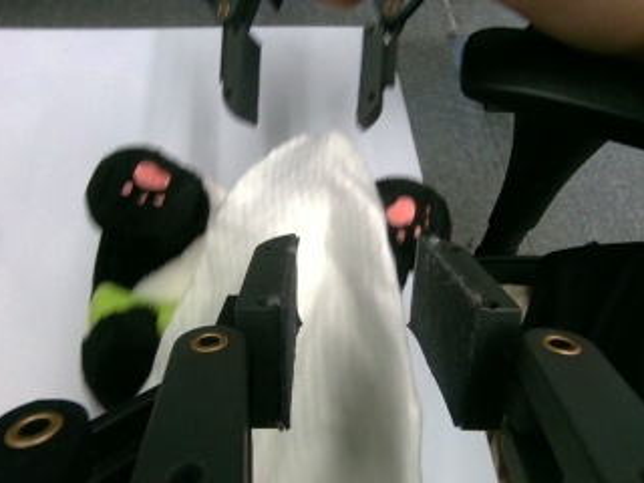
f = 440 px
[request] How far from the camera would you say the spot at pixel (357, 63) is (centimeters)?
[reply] 38.3 cm
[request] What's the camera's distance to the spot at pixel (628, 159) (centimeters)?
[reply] 127.4 cm
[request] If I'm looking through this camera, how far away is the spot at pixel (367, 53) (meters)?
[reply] 0.196 m
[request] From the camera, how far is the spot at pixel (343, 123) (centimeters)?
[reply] 35.3 cm
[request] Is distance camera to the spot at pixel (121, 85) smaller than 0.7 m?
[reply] yes
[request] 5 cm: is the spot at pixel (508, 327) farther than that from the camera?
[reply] yes
